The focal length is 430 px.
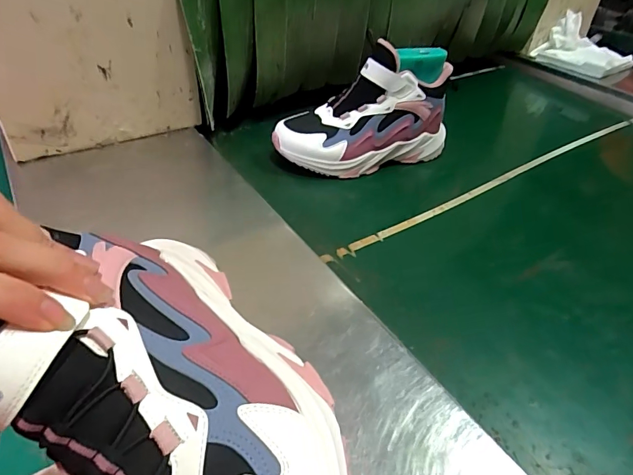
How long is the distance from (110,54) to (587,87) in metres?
0.89

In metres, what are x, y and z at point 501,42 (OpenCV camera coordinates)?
(0.403, -0.425, 0.946)

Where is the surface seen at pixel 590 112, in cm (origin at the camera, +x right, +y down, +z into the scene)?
(58.7, -26.8, 93.0)

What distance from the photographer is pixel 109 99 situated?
21.31 inches

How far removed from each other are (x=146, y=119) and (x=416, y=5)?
19.41 inches

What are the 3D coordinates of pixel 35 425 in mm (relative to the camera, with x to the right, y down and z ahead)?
(-116, 78, 180)

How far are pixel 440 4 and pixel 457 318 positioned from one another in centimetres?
60.8

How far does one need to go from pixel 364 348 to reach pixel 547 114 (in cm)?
106.9

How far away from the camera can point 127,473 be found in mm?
183

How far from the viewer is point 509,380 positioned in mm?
369

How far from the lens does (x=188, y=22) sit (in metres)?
0.54

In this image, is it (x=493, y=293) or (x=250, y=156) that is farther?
(x=250, y=156)

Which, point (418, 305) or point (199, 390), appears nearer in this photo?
point (199, 390)

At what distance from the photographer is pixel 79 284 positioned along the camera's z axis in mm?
204

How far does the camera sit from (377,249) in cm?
49.4

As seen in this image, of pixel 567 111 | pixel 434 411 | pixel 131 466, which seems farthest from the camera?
pixel 567 111

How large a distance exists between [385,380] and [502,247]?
0.842 ft

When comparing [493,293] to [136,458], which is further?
[493,293]

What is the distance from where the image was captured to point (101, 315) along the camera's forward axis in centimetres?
21.1

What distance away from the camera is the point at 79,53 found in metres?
0.50

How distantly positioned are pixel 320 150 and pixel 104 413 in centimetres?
44.9

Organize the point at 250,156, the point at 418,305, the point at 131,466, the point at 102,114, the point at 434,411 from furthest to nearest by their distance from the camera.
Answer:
1. the point at 250,156
2. the point at 102,114
3. the point at 418,305
4. the point at 434,411
5. the point at 131,466

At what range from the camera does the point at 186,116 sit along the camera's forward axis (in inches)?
24.09
